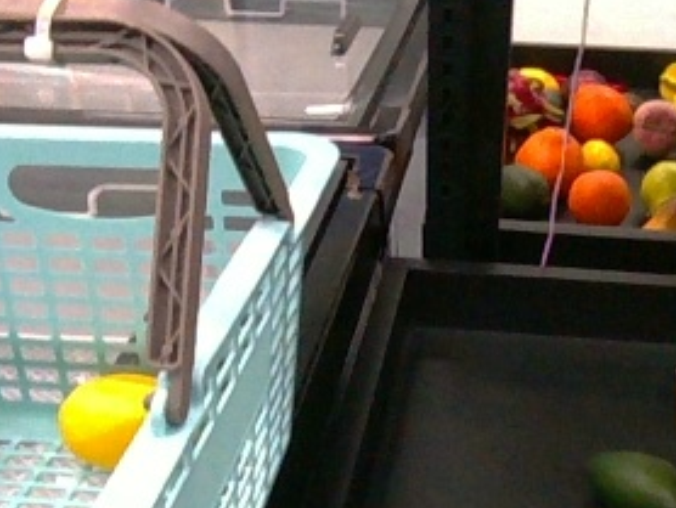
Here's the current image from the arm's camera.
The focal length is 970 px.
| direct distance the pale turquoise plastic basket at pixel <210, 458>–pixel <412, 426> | 479 mm |
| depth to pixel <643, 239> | 1034 mm |
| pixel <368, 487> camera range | 785 mm |
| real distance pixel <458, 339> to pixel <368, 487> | 255 mm |
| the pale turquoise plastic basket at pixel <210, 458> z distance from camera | 412 mm |
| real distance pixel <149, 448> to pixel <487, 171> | 714 mm |
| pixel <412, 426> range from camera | 870 mm |
